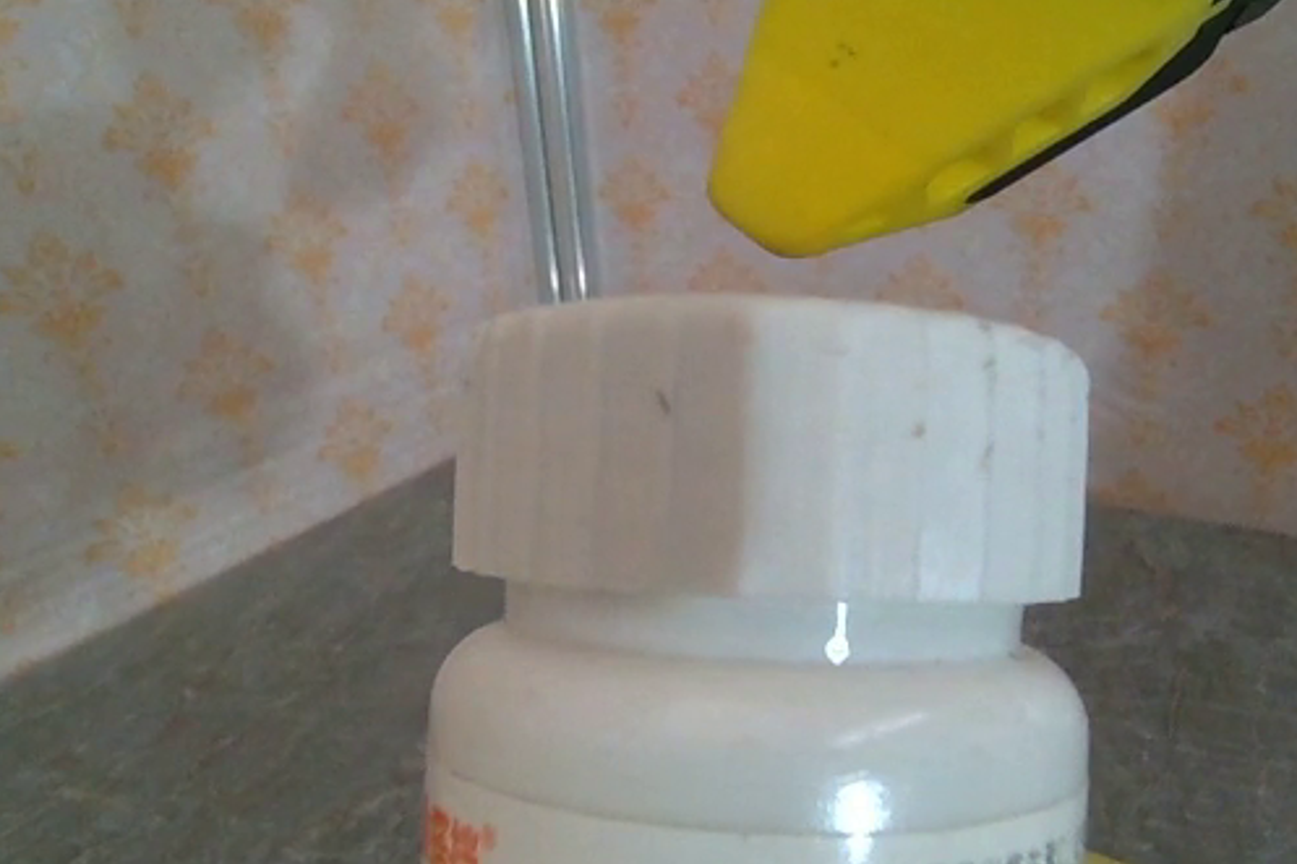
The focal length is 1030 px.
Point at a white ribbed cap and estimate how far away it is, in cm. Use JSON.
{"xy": [682, 442], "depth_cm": 5.4}
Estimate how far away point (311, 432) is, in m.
0.609
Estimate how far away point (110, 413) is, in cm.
50.2
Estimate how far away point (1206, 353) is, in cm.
58.9
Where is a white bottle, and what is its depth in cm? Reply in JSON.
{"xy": [758, 768], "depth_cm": 5.2}
